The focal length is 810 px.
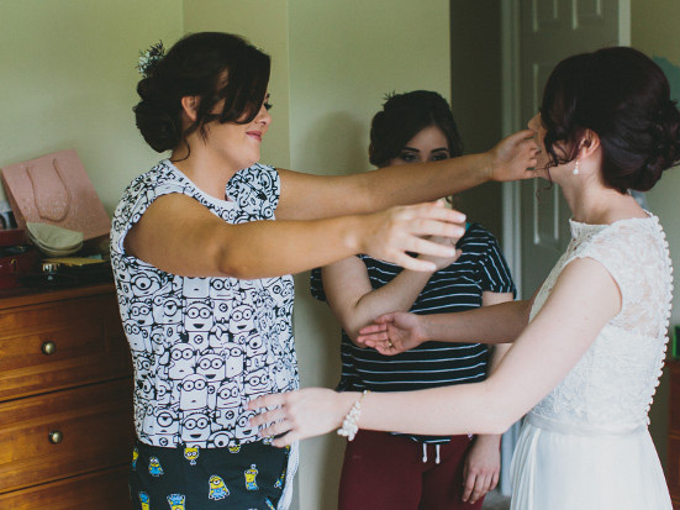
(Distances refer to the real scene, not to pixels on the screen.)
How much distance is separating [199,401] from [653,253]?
2.94 feet

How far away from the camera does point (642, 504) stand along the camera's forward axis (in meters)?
1.51

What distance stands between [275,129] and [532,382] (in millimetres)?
1325

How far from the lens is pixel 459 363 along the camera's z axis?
1960 millimetres

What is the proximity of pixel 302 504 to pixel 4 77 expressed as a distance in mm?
1634

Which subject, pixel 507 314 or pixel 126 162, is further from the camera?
pixel 126 162

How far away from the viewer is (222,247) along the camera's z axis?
4.05 ft

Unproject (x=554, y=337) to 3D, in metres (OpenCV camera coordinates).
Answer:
(0.34, 0.13, 1.27)

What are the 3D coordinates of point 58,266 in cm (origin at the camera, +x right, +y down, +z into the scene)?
(-80, 3, 232)

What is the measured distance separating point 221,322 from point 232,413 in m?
0.19

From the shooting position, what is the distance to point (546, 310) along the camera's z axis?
130 centimetres

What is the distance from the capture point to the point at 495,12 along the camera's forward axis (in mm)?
4230

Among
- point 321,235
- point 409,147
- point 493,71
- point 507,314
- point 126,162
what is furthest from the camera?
point 493,71

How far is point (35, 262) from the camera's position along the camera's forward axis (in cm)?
241

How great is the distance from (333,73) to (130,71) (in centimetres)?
85

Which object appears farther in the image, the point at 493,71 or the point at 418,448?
the point at 493,71

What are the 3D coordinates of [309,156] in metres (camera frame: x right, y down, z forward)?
(-0.09, -0.29, 2.36)

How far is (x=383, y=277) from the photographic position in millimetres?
2002

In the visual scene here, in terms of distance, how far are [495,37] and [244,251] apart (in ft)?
11.1

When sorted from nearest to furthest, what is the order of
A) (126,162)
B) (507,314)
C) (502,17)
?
(507,314), (126,162), (502,17)

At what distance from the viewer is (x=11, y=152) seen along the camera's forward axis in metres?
2.62

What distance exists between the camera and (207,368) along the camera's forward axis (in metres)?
1.58

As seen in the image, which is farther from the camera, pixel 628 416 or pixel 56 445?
pixel 56 445
